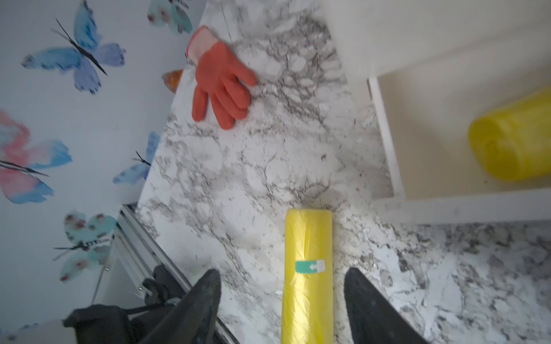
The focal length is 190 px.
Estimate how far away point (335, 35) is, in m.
0.118
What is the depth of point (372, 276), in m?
0.190
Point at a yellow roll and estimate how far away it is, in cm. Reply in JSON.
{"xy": [307, 314], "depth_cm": 17.3}
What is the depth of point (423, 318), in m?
0.167
